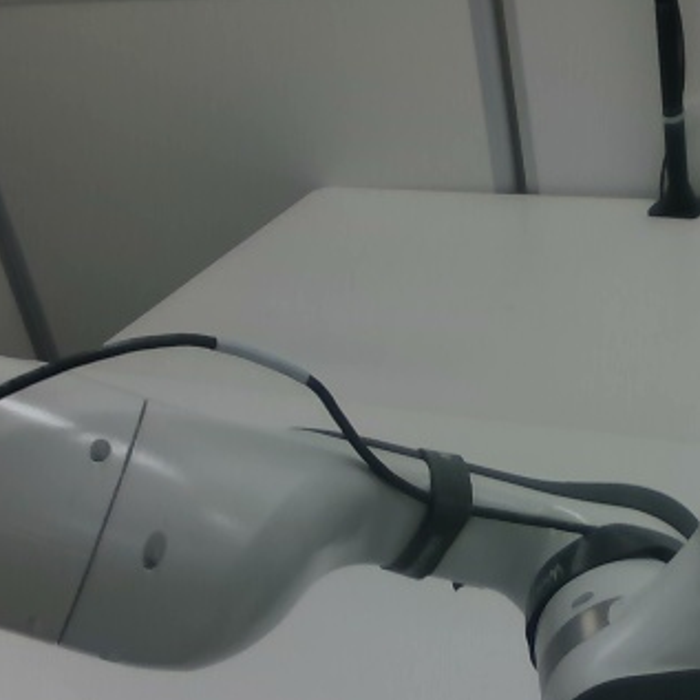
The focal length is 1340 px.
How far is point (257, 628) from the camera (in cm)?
55.6
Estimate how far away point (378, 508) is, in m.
0.63
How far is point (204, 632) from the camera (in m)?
0.53
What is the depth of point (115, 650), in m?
0.53
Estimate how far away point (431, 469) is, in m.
0.65
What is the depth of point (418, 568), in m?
0.67
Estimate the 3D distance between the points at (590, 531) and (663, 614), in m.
0.09
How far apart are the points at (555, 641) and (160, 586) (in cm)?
19.4
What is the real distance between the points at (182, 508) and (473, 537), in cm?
18.5
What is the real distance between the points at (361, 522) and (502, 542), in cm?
7.9
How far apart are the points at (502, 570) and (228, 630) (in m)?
0.18
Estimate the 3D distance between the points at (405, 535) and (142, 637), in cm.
16.2
